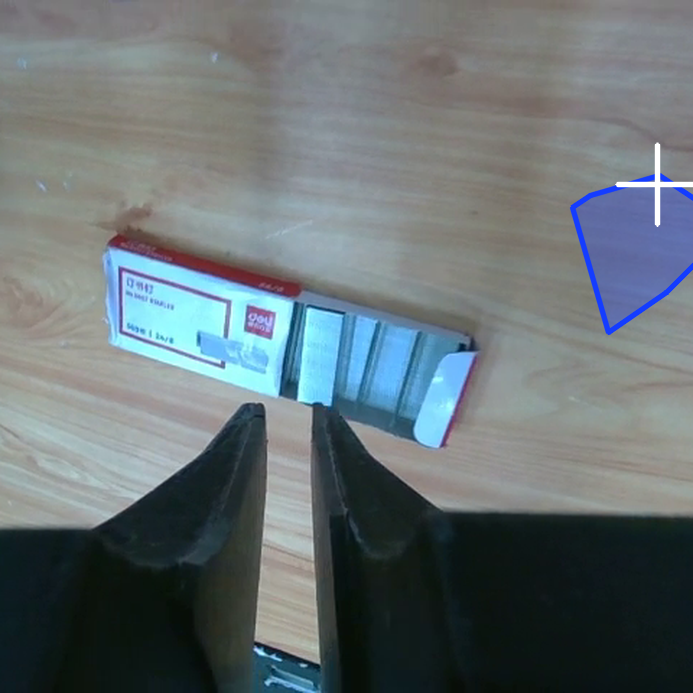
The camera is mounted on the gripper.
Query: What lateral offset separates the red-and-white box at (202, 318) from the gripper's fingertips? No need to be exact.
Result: 2 centimetres left
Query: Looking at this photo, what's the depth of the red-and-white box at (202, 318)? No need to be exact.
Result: 21 centimetres
